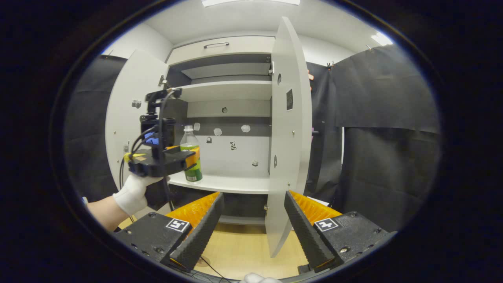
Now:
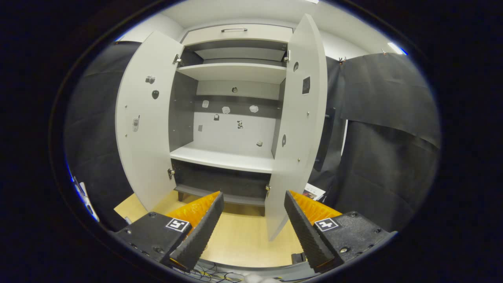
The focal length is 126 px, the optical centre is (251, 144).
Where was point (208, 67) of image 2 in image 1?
[195, 88]
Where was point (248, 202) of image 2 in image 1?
[248, 222]
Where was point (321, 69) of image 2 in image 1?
[302, 79]
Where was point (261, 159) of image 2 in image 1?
[258, 179]
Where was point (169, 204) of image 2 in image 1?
hidden
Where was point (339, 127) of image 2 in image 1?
[336, 136]
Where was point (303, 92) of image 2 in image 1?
[287, 107]
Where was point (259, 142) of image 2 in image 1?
[254, 162]
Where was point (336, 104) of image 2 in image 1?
[329, 113]
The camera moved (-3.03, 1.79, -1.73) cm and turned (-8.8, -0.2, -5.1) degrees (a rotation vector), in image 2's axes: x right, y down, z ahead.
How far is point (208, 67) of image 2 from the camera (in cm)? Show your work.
In image 1: (195, 88)
Lens distortion: too large to triangulate
Depth by eye: about 41.9 cm
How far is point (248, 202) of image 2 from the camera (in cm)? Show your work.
In image 1: (248, 222)
Lens distortion: too large to triangulate
Depth by eye: about 59.8 cm
